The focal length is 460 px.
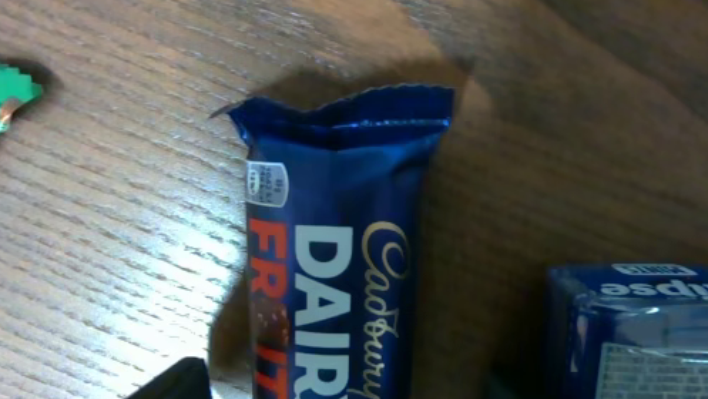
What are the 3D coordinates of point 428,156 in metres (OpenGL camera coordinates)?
(0.013, 0.007, -0.080)

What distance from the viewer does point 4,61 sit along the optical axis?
90 mm

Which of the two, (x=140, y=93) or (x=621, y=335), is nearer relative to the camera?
(x=621, y=335)

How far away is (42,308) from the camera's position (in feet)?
0.325

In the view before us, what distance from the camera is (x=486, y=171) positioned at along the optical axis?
89mm

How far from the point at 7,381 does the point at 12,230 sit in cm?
3.7

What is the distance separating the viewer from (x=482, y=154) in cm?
8.9

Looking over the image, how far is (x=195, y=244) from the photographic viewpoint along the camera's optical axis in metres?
0.095

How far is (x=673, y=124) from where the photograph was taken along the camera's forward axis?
0.283 feet

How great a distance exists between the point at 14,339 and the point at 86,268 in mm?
26

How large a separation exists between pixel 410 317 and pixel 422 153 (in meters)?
0.030

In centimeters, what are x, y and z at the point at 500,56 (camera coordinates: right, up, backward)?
(2.7, 2.6, -8.6)

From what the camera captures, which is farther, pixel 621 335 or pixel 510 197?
pixel 510 197

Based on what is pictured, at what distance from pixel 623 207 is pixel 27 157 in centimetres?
11.9

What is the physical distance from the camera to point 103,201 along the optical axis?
0.309ft

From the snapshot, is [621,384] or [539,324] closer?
[621,384]

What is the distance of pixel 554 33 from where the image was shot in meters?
0.085

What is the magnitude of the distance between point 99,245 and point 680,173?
0.116 m

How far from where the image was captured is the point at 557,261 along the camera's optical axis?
0.091 meters

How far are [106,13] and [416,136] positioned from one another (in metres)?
0.064

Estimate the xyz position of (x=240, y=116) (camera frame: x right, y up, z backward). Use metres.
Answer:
(-0.020, 0.015, -0.082)
